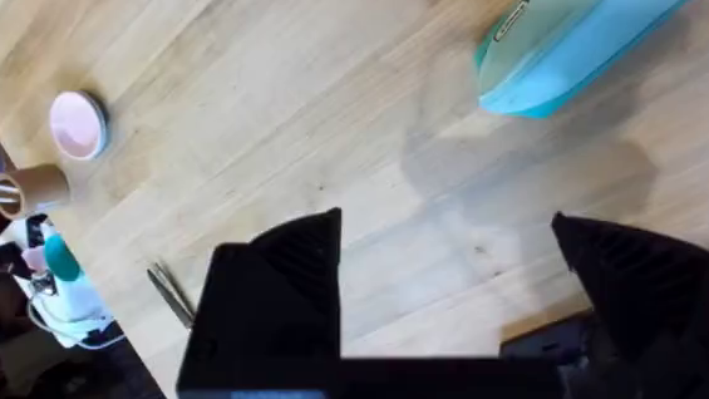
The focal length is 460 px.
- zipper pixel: No zipper in this image
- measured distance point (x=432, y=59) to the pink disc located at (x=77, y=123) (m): 0.438
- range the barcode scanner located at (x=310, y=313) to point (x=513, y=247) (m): Not found
